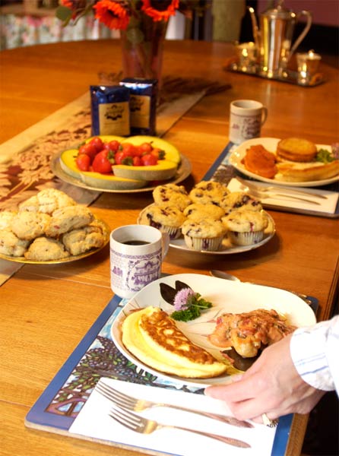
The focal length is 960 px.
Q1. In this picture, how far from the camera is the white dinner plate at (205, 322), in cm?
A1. 131 centimetres.

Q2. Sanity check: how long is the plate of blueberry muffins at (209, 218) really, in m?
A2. 0.21 metres.

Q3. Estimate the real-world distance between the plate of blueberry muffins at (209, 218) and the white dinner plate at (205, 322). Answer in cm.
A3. 25 centimetres.

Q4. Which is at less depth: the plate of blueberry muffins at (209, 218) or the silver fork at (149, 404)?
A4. The silver fork.

